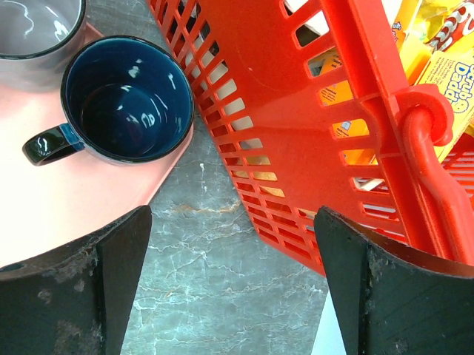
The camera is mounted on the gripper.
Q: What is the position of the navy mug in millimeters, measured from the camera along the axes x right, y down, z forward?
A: (-103, -73, 274)
